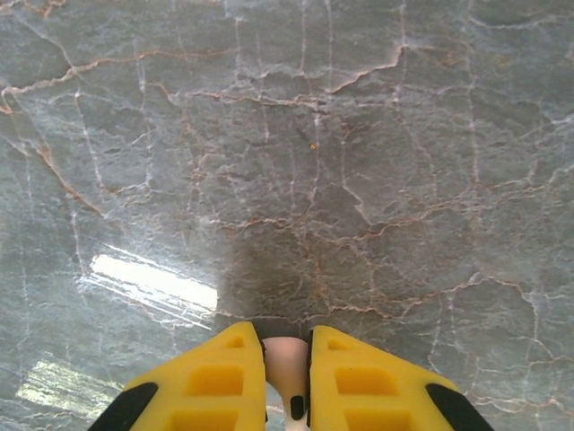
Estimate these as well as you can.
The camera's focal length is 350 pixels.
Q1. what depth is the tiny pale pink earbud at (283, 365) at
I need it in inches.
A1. I'd estimate 3.6 in.

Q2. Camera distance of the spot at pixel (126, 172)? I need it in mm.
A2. 88 mm, roughly.

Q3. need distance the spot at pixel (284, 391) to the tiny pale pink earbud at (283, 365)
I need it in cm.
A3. Estimated: 0.7 cm.

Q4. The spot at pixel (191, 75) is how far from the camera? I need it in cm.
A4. 8.2 cm or so.

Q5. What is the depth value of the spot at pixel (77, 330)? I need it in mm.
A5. 99 mm.

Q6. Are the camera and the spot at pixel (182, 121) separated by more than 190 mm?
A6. no

